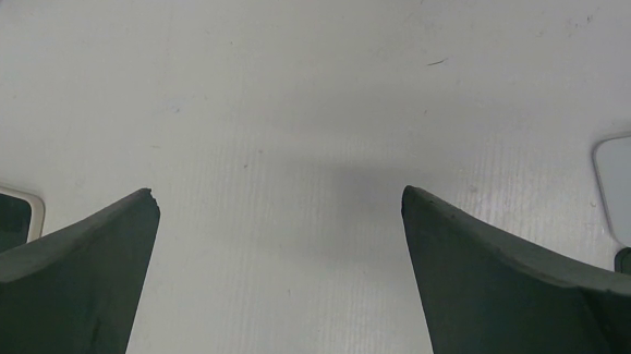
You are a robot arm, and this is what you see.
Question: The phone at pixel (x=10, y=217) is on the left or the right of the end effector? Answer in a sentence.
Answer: To reach the phone at pixel (x=10, y=217), the hand has to go left.

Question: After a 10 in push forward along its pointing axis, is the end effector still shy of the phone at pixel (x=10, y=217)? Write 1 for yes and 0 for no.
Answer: 0

